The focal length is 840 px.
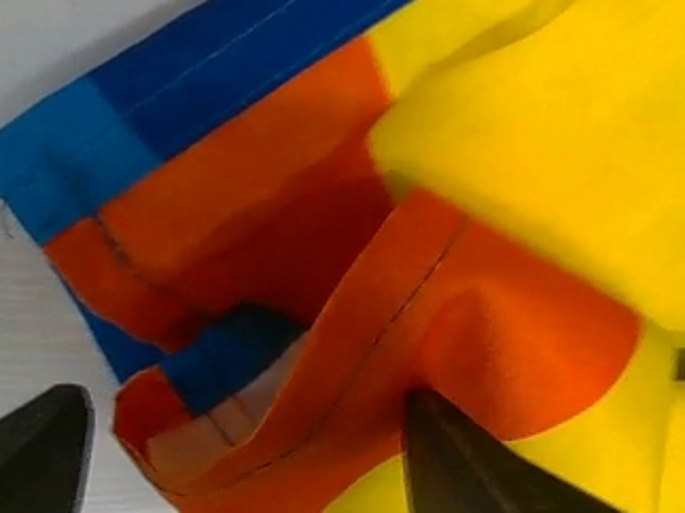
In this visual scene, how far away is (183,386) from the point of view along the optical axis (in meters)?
0.142

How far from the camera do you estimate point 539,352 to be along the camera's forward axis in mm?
143

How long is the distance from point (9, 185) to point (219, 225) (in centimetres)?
3.4

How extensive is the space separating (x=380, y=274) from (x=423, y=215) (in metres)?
0.015

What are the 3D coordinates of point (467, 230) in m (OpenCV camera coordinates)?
(0.021, -0.004, 0.144)

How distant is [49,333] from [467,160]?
0.082 meters

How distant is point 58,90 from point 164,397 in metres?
0.054

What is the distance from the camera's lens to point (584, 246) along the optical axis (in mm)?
171

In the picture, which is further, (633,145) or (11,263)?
(633,145)

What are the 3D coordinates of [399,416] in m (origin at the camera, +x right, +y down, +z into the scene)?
(0.009, 0.027, 0.140)

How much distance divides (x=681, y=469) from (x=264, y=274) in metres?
0.110

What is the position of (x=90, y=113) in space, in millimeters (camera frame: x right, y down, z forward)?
(-38, -22, 126)

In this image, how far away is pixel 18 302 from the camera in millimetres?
143

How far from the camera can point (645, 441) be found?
0.162 meters

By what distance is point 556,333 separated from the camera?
0.476ft

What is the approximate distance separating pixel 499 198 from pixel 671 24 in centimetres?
4.1

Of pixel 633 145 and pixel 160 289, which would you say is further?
pixel 633 145

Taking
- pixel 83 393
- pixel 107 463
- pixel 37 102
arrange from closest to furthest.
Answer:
1. pixel 37 102
2. pixel 83 393
3. pixel 107 463

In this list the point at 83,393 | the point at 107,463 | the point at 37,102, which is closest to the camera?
the point at 37,102

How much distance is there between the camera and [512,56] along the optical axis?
0.145 metres

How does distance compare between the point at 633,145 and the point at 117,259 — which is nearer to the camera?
the point at 117,259

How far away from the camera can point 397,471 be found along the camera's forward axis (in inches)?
5.63

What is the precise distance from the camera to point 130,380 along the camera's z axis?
0.476ft
